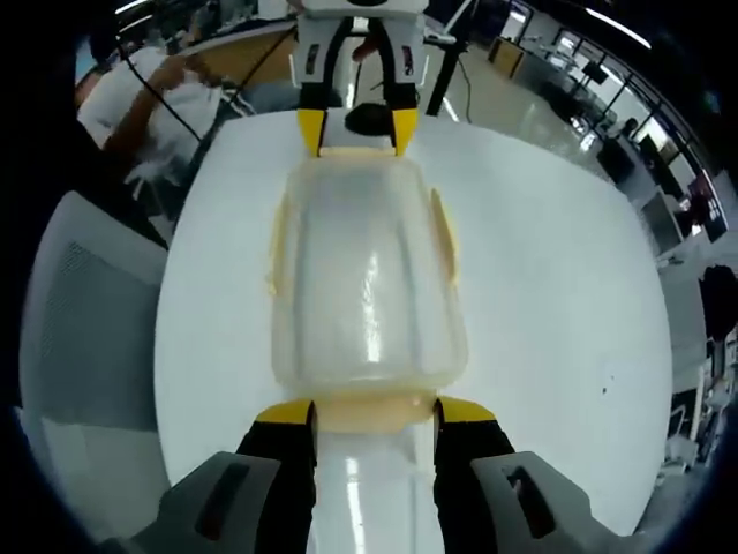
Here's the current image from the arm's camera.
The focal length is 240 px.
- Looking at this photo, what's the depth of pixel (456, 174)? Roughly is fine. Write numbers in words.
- thirty-one centimetres
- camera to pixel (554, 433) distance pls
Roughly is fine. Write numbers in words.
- twenty centimetres
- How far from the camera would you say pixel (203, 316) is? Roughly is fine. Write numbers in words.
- twenty centimetres
